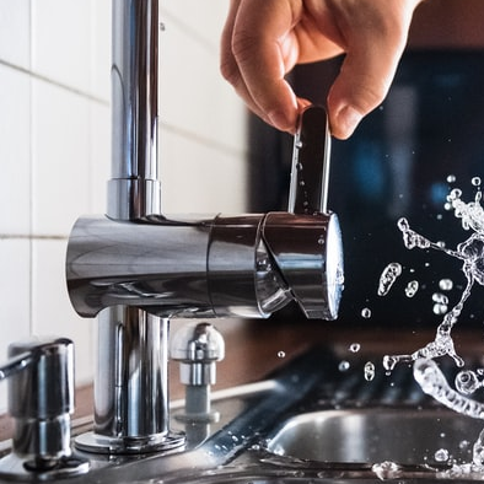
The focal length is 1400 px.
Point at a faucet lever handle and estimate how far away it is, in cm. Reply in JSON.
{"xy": [311, 162], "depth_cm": 71.4}
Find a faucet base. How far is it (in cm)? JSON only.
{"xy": [129, 444], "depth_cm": 69.8}
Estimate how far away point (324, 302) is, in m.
0.678
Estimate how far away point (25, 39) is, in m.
0.776
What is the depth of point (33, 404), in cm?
63.3
